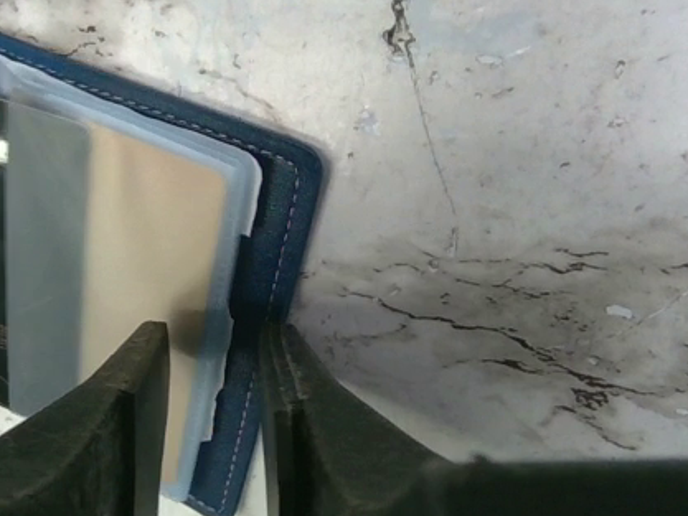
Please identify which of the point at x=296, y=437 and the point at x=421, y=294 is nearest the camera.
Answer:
The point at x=296, y=437.
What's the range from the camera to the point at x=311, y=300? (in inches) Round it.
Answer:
6 in.
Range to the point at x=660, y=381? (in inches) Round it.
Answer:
5 in.
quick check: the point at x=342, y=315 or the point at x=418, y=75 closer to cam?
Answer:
The point at x=418, y=75.
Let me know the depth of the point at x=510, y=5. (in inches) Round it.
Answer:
4 in.
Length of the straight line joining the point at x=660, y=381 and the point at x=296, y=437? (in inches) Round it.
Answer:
3 in.
